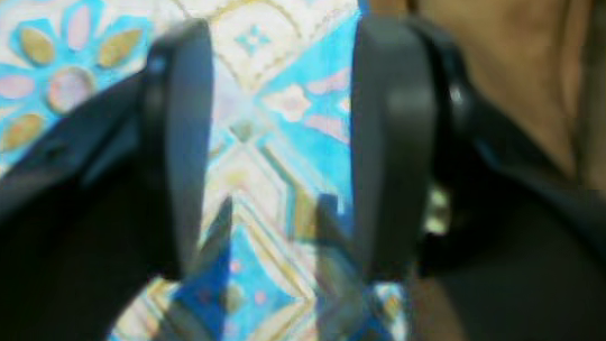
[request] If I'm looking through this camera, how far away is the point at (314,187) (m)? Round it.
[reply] Its depth is about 0.21 m.
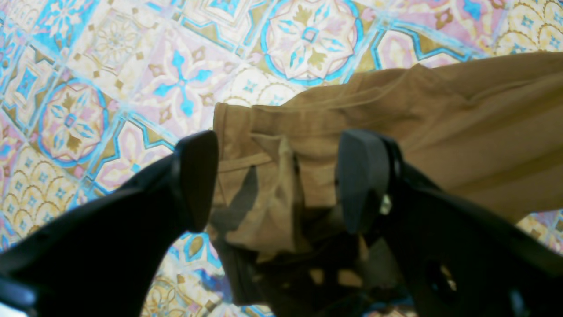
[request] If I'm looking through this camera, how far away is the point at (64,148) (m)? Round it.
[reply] Its depth is about 0.25 m.
